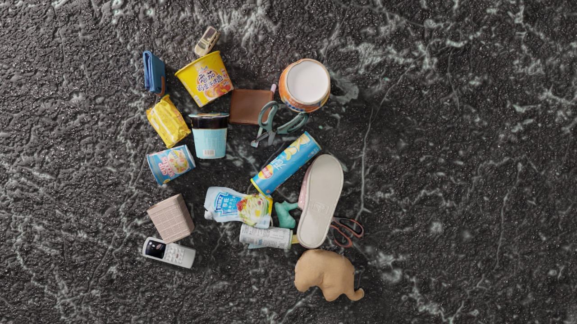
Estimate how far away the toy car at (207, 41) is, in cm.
115.9
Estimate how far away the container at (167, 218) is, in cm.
116.1
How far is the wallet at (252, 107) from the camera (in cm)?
116.6
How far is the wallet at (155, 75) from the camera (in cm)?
111.2
